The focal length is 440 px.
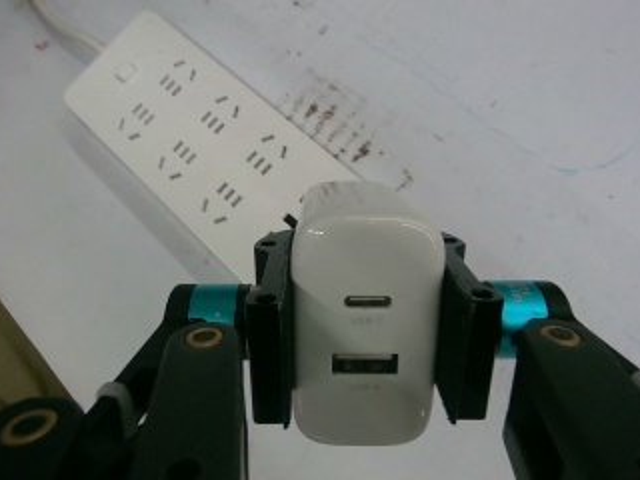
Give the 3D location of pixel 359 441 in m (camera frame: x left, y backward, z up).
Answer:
(-0.008, -0.095, -0.044)

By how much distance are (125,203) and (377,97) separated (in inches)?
7.22

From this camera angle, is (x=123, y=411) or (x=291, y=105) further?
(x=291, y=105)

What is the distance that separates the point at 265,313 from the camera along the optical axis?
0.077 m

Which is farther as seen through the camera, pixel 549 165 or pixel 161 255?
pixel 161 255

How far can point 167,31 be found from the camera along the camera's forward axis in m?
0.284

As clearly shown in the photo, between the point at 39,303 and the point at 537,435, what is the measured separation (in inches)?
12.37

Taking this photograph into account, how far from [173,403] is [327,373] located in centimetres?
4.1

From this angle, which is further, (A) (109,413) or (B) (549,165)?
(B) (549,165)

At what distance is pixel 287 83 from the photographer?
29.4 centimetres

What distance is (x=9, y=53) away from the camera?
34.2 centimetres

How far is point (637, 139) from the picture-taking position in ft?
0.820

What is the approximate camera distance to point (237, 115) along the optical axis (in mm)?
262

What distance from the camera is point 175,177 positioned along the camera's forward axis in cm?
26.0

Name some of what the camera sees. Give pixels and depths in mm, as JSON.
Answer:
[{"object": "power strip", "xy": [207, 151], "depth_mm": 260}, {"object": "white USB charger", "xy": [367, 331], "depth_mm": 88}]

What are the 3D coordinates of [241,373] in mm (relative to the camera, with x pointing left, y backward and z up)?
(12, -63, -19)

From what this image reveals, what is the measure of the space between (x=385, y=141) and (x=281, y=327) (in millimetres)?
217

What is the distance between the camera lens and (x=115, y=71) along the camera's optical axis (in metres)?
0.284
